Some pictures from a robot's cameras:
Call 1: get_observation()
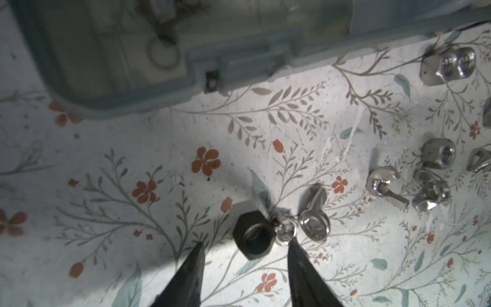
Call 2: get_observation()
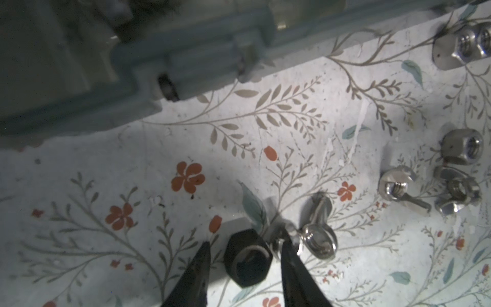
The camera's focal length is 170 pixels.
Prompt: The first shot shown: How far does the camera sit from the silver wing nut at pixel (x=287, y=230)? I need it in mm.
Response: The depth is 119 millimetres.

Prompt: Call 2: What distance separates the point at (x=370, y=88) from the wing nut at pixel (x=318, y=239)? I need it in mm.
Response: Straight line: 100 millimetres.

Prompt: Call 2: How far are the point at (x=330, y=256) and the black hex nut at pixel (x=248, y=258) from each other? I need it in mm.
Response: Around 48 millimetres.

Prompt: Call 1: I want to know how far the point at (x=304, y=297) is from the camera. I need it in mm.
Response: 70 millimetres or so.

